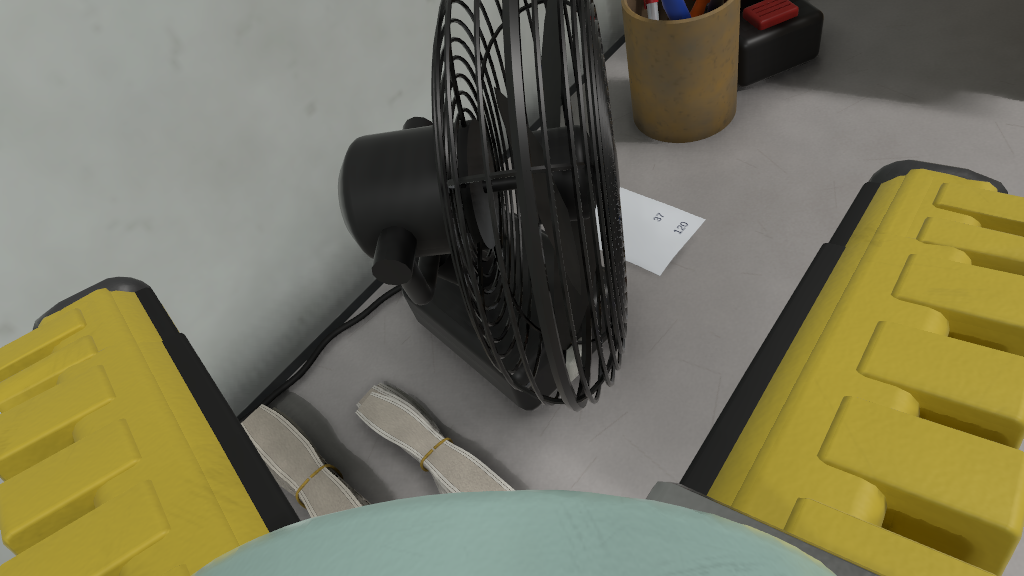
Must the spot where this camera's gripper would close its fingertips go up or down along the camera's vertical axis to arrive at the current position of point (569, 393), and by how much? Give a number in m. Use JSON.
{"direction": "down", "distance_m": 0.040}

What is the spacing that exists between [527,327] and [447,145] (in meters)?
0.132

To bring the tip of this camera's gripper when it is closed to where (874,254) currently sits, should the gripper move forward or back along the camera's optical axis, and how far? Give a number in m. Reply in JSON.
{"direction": "back", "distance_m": 0.033}

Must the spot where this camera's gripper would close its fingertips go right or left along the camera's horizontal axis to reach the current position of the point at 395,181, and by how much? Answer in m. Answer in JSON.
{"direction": "left", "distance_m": 0.051}

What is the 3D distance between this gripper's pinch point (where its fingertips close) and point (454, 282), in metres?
0.314

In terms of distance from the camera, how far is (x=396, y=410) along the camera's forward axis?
442 mm

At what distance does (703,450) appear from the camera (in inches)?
2.74

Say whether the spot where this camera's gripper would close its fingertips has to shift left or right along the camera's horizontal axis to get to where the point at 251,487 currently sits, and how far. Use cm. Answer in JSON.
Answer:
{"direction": "left", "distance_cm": 2.7}

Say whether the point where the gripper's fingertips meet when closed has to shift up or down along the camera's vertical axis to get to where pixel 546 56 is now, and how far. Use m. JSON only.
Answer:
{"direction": "up", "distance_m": 0.122}

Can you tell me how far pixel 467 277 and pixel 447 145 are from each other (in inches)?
2.18

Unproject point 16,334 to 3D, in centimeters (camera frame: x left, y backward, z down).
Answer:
(26.7, -37.0, 2.5)

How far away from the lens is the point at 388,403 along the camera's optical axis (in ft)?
1.468

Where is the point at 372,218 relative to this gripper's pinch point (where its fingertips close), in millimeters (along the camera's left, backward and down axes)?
(62, -193, -33)

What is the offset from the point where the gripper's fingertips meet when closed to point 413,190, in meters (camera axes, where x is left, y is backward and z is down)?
(0.043, -0.186, -0.044)

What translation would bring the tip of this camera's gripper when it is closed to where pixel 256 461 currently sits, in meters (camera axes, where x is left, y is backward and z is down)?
(0.028, 0.040, 0.019)

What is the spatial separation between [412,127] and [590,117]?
14.6 centimetres

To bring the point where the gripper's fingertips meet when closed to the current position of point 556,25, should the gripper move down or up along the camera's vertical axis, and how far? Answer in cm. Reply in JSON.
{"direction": "up", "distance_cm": 12.3}

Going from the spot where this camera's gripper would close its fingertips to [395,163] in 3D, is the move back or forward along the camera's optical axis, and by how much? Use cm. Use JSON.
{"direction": "forward", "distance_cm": 18.9}

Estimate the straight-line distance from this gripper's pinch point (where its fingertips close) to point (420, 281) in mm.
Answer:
230

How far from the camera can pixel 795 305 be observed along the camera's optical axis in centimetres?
8.4
